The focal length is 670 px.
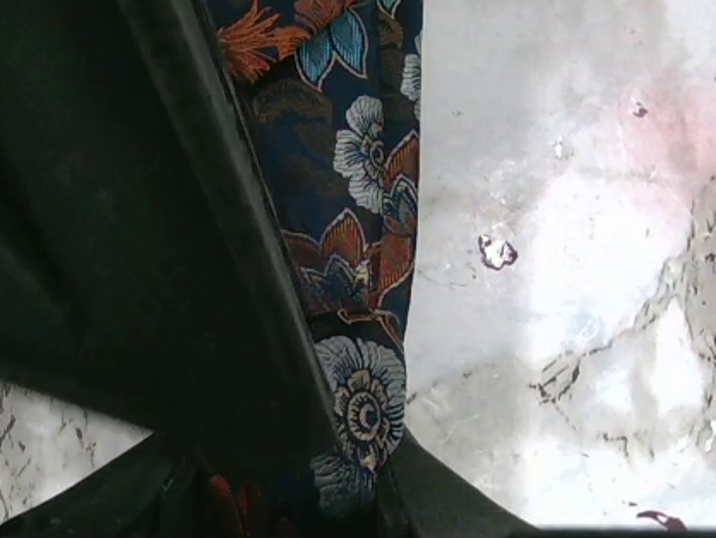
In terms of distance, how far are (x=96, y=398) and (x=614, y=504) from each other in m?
0.127

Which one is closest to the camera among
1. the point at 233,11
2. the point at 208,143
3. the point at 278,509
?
the point at 208,143

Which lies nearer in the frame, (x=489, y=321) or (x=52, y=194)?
(x=52, y=194)

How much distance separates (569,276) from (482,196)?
28 millimetres

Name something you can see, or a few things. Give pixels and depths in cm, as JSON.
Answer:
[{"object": "floral strip", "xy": [357, 247], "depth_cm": 14.2}]

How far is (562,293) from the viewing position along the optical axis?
16.1 cm

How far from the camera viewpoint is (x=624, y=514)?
15.6 centimetres

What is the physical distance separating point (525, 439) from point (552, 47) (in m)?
0.094

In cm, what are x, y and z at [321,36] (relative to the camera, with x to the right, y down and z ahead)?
(-0.8, -5.1, 15.2)

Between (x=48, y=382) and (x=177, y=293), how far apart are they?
19mm

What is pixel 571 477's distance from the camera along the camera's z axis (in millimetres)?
156

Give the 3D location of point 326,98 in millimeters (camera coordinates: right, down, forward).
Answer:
(-7, -37, 150)

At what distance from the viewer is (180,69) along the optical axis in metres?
0.057

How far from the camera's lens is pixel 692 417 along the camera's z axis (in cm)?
16.1

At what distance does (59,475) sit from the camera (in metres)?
0.145

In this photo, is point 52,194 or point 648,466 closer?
point 52,194

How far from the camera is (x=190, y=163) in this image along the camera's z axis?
0.065m

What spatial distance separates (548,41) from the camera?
168 millimetres
